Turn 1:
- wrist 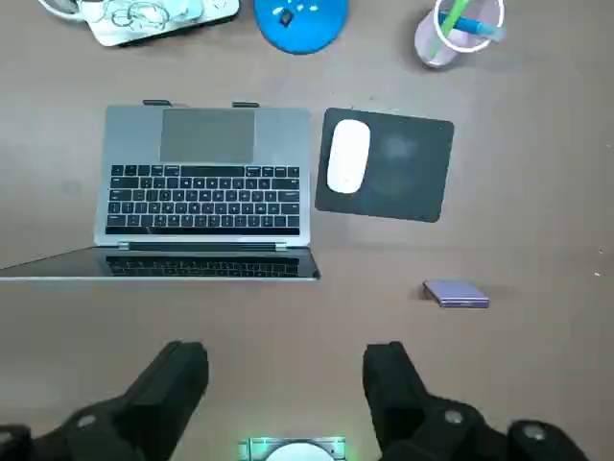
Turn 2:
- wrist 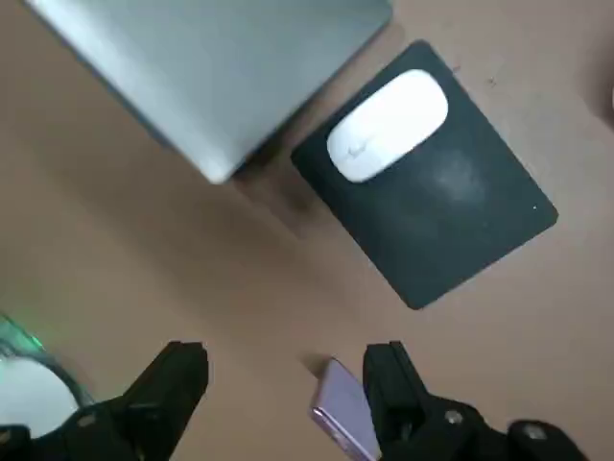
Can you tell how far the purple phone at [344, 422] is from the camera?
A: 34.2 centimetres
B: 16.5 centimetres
A
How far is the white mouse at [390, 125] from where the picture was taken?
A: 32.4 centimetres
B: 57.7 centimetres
A
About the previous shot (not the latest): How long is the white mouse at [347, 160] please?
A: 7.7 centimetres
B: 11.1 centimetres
B
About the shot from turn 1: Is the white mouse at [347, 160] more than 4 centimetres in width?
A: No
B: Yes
B
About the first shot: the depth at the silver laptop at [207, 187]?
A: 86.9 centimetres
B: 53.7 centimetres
B
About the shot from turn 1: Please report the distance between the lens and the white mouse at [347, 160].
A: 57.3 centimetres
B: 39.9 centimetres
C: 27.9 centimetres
A
